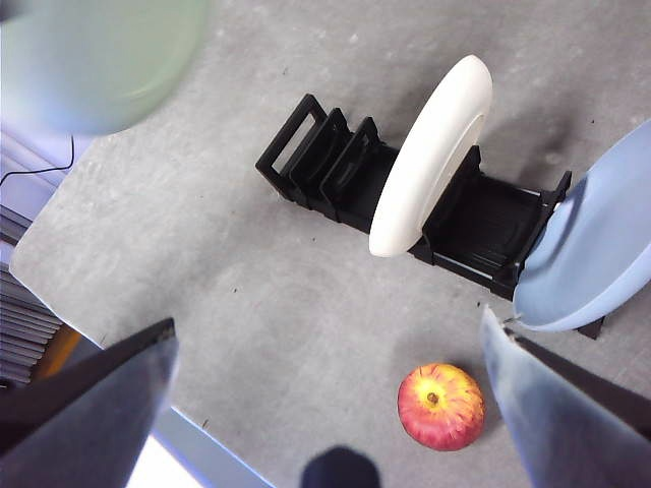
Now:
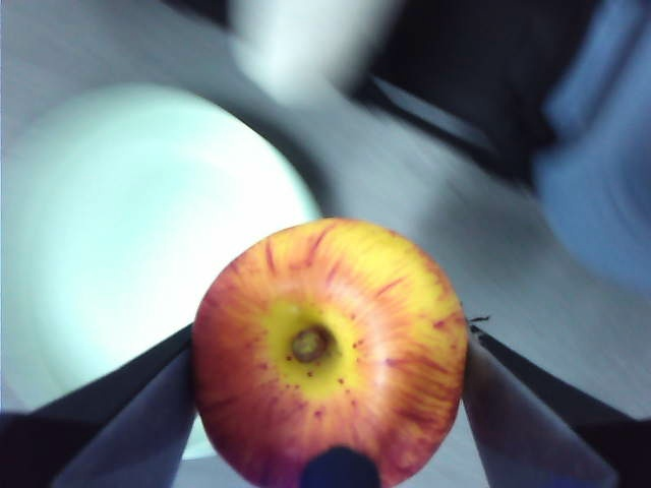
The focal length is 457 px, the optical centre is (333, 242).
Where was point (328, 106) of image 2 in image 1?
[403, 261]
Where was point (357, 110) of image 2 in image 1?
[419, 262]
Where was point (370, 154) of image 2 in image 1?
[427, 284]
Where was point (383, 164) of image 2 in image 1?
[434, 289]
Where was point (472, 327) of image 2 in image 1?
on the gripper
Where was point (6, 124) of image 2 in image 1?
[236, 275]
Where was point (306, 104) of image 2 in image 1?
[392, 260]
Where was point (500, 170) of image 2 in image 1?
[497, 290]
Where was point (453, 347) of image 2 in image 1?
moved
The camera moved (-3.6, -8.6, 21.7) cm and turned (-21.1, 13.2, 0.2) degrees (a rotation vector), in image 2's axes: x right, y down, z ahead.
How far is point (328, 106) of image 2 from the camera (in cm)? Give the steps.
Match in image 1: (403, 261)
Lens distortion: small
With the camera's turn undone = (403, 261) rotated by (21.1, -13.2, -0.2) degrees = (297, 87)
Disparity in x = 297 − 328 = -31 px
Pixels from centre = 297 − 333 = -36 px
Depth = (focal length × move right − pixels from centre × move ahead) / disparity = (457 × (-3.6) − (-36) × 21.7) / (-31) = (-1645.2 − (-781.2)) / (-31) = -864 / (-31) = 27.9 cm
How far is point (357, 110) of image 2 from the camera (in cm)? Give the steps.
Match in image 1: (419, 262)
Lens distortion: small
With the camera's turn undone = (419, 262) rotated by (21.1, -13.2, -0.2) degrees = (313, 88)
Disparity in x = 313 − 357 = -44 px
Pixels from centre = 313 − 333 = -20 px
Depth = (focal length × move right − pixels from centre × move ahead) / disparity = (457 × (-3.6) − (-20) × 21.7) / (-44) = (-1645.2 − (-434)) / (-44) = -1211.2 / (-44) = 27.5 cm
